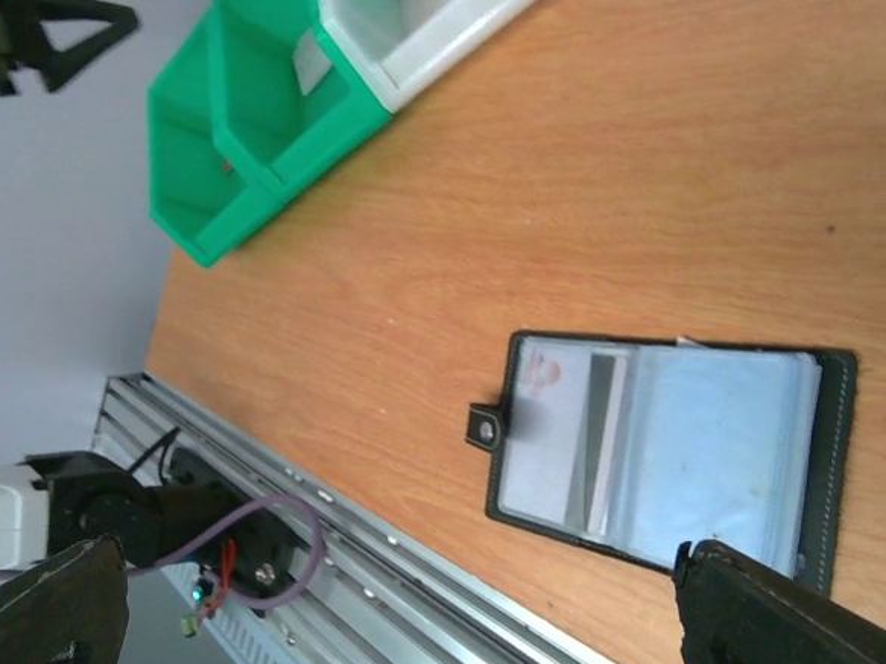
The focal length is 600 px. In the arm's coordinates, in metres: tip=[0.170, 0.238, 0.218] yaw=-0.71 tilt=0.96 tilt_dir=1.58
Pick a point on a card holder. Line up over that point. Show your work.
Card holder: at (587, 447)
Where the gripper would land: (744, 523)
Offset right in the picture ≈ -0.066 m
Offset up in the picture ≈ 0.033 m
Picture right, in the arm's axes = (cos(yaw), sin(yaw)) = (cos(-0.71), sin(-0.71)) = (0.758, -0.652)
Picture up, in the arm's axes = (-sin(yaw), cos(yaw)) = (0.652, 0.758)
Move = offset right · picture right + offset up · picture up = -0.066 · (0.758, -0.652) + 0.033 · (0.652, 0.758) = (-0.029, 0.068) m
Target = tip + move = (0.170, 0.238) + (-0.029, 0.068) = (0.141, 0.306) m
Length of the move = √((-0.029)² + 0.068²) = 0.074 m
Lined up already (within 0.02 m)? 0.074 ≥ 0.02, so no
